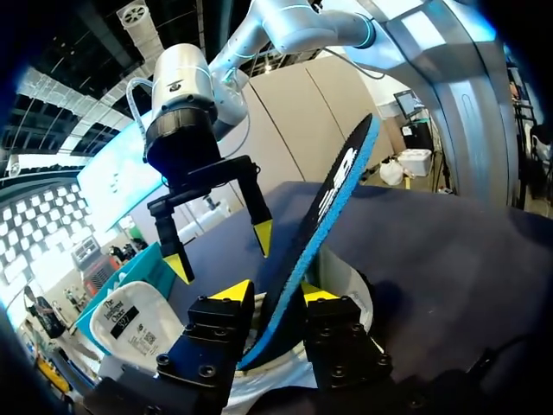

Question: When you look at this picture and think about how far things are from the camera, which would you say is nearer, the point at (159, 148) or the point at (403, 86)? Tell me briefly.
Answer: I'd say the point at (159, 148).

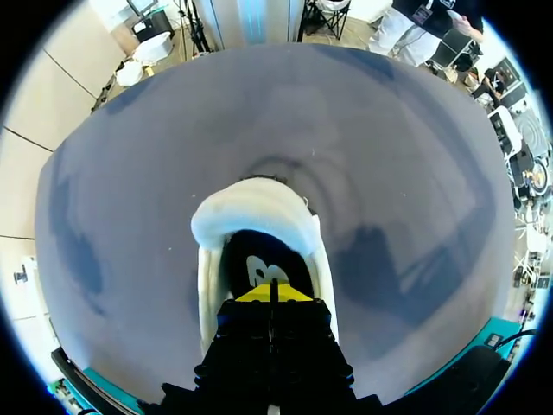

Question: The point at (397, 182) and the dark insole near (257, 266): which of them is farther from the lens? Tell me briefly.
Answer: That's the point at (397, 182).

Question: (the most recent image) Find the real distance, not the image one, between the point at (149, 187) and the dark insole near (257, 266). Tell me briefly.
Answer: About 0.17 meters, straight-line.

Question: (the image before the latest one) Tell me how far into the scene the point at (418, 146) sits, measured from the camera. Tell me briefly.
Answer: That's 1.70 meters.

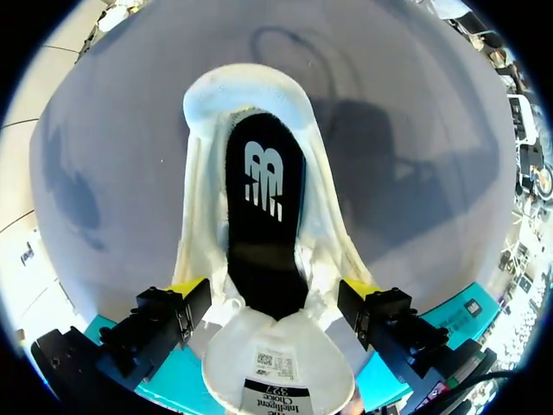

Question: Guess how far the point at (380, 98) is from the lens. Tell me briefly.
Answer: Somewhere near 0.14 meters.

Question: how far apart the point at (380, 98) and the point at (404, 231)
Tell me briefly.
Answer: Best guess: 0.16 meters.

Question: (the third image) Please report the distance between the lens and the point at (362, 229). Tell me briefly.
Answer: Somewhere near 0.19 meters.

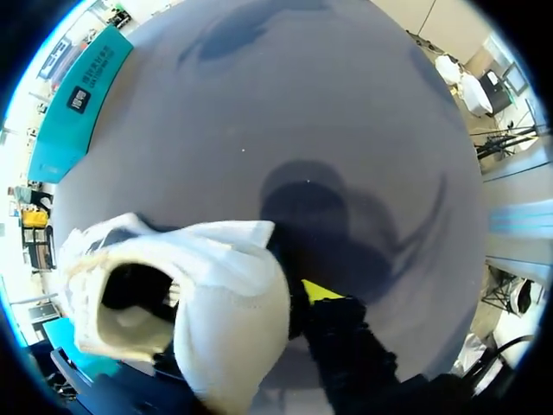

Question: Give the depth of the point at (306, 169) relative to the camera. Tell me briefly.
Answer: Somewhere near 0.15 meters.

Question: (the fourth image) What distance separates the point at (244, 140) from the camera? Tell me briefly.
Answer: The camera is 0.16 meters from the point at (244, 140).

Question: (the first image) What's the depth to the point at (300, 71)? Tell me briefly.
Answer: Depth: 1.84 meters.

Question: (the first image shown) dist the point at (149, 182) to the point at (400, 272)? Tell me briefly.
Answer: My estimate is 1.55 meters.

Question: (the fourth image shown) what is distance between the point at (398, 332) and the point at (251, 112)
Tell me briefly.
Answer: Around 0.27 meters.

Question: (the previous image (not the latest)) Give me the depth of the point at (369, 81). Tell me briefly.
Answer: It's roughly 0.14 meters from the lens.

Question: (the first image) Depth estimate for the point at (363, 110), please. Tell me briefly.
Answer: That's 2.13 meters.

